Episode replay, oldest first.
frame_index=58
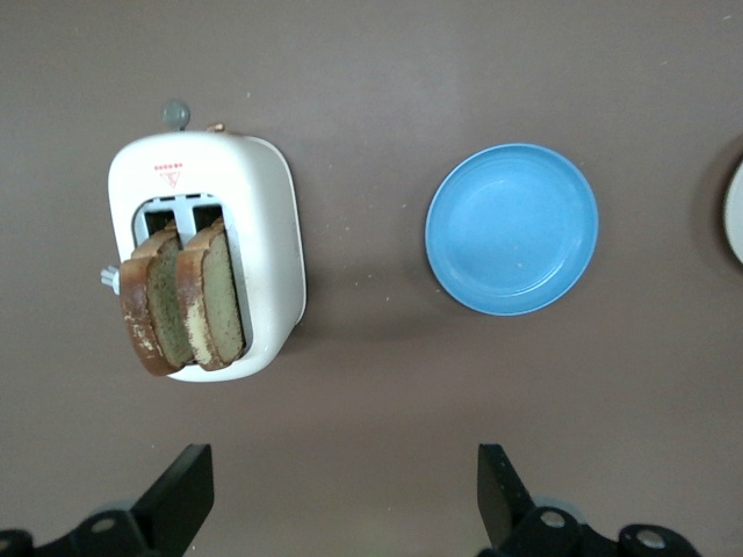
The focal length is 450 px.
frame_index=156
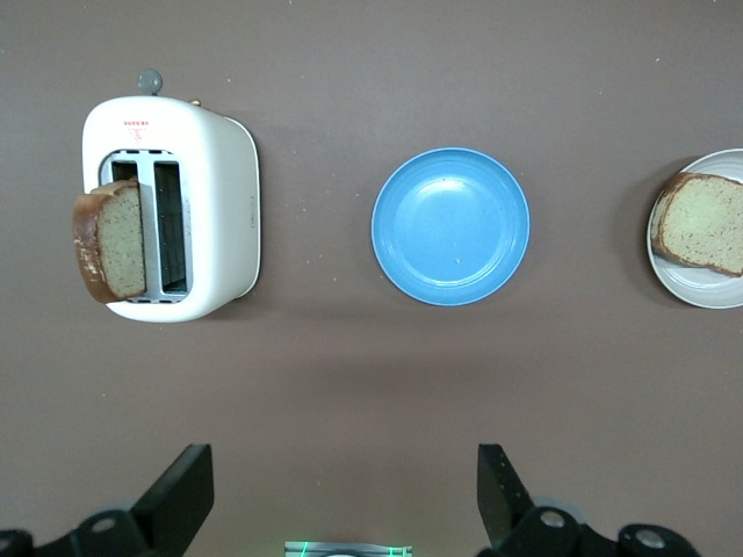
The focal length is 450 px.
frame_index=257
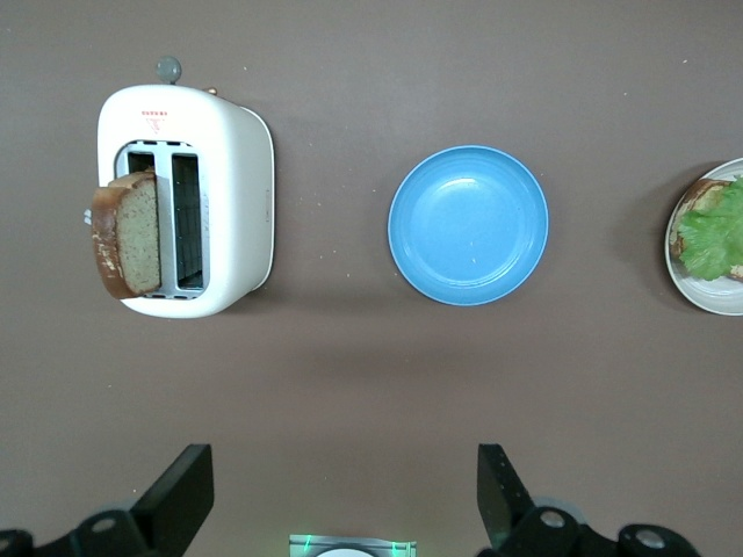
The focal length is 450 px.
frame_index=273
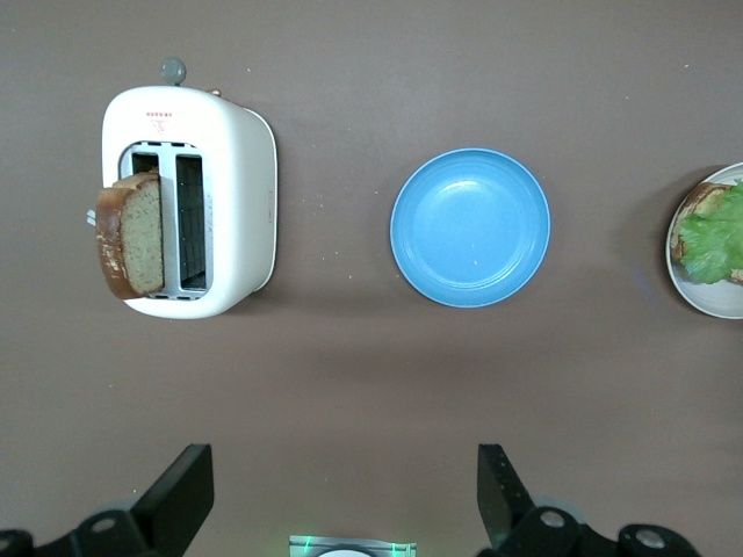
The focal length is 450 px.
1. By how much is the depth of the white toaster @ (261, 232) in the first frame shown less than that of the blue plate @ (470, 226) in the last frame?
18.8 cm.
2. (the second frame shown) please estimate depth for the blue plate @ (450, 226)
Approximately 58.3 cm.
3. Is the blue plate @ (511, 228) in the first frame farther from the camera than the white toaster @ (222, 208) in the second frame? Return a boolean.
True
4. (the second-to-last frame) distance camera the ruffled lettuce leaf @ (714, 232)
Approximately 52.2 cm.
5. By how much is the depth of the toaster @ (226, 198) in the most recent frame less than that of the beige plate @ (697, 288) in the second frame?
15.7 cm.
